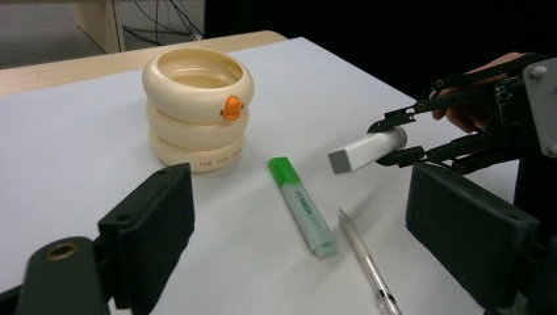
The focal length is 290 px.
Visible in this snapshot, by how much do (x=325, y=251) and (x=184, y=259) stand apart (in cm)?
12.1

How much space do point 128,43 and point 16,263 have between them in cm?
192.5

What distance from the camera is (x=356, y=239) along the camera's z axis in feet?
0.901

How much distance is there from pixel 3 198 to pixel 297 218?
0.822ft

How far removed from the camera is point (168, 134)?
262 millimetres

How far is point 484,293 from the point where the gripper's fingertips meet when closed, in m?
0.065

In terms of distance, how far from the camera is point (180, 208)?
8.6 centimetres

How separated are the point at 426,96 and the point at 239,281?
0.218 metres

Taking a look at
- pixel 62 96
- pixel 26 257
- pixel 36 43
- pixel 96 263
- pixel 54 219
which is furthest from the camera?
pixel 36 43

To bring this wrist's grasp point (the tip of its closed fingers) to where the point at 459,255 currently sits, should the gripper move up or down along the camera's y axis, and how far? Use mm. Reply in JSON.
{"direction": "down", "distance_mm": 19}

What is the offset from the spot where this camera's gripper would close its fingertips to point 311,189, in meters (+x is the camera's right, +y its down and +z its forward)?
(0.028, 0.029, 0.210)

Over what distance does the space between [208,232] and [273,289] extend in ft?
0.246

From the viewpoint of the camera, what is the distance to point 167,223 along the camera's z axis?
3.07 inches

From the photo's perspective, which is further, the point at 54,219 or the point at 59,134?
the point at 59,134

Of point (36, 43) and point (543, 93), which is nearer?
point (543, 93)

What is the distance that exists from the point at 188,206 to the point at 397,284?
240 millimetres

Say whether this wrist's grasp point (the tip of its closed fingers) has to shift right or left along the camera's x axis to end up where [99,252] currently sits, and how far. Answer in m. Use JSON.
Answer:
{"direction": "left", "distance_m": 0.050}

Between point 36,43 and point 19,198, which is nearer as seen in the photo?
point 19,198

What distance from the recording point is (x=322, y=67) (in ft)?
1.900

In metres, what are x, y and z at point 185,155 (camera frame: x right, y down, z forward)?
(-0.090, -0.002, 0.277)

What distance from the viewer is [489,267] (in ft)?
0.229

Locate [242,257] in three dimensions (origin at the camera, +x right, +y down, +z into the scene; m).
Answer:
(-0.031, 0.086, 0.245)

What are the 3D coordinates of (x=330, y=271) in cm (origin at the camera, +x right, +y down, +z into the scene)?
(4.6, 10.2, 25.5)

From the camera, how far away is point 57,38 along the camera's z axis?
1671 millimetres

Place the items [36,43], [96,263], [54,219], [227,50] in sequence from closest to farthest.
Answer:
[96,263] → [54,219] → [227,50] → [36,43]

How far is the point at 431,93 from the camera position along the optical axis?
0.239 meters

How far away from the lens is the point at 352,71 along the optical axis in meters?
0.600
